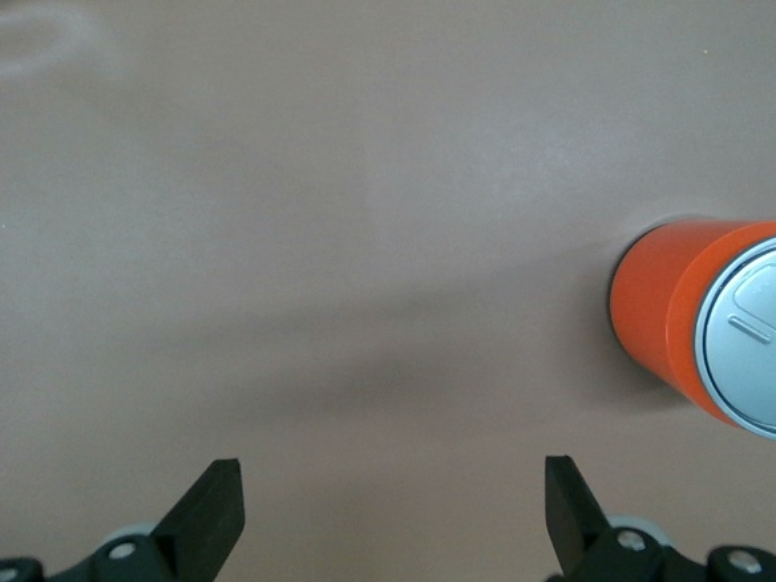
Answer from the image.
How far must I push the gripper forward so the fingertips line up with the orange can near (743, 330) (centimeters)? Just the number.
22.9

